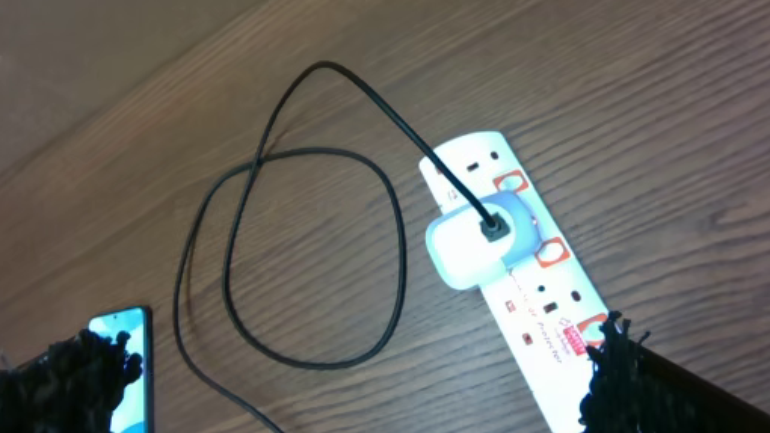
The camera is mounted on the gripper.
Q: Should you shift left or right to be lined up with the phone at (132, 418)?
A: Hmm, left.
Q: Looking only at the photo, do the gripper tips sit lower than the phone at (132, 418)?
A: No.
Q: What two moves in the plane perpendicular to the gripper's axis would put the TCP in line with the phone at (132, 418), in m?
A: It's 0.206 meters to the left and 0.301 meters down.
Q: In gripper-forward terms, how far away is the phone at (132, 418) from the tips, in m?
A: Approx. 0.232 meters.
